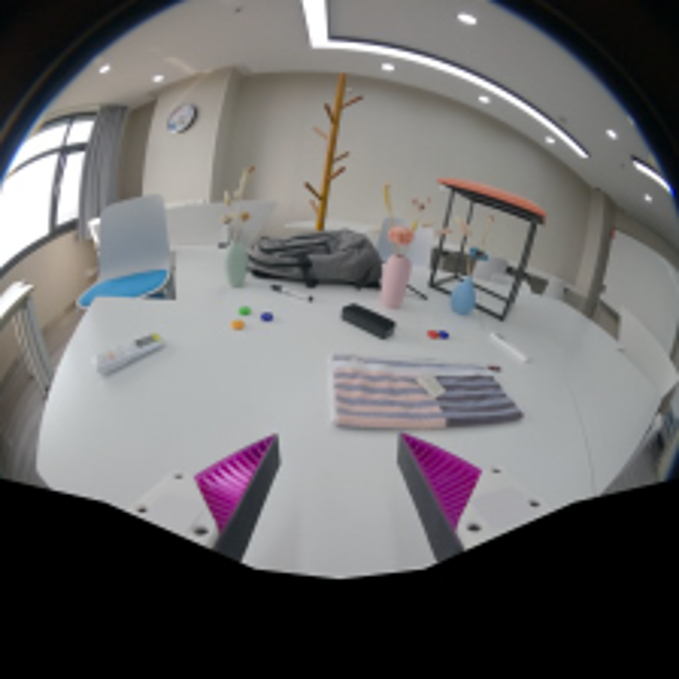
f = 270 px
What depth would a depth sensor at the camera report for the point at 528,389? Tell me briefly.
48.7 centimeters.

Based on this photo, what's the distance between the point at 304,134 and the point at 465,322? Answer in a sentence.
It's about 260.6 centimeters.

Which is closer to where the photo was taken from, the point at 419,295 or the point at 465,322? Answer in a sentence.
It's the point at 465,322.

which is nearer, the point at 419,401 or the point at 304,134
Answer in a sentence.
The point at 419,401 is in front.

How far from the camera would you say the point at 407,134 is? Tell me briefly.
About 214.1 centimeters.

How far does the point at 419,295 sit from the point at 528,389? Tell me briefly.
About 51.3 centimeters, straight-line.

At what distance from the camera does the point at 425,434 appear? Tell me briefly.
Depth: 36.0 centimeters.

